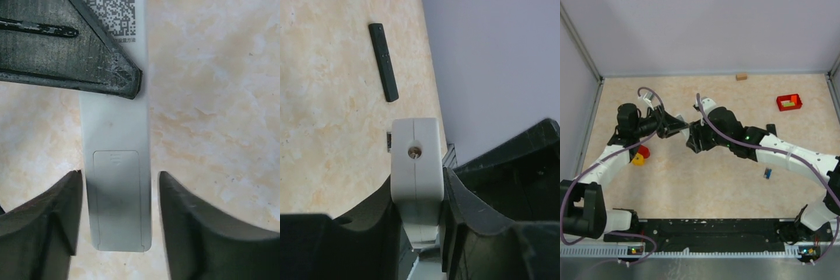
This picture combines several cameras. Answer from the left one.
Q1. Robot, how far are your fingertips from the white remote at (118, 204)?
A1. approx 17 millimetres

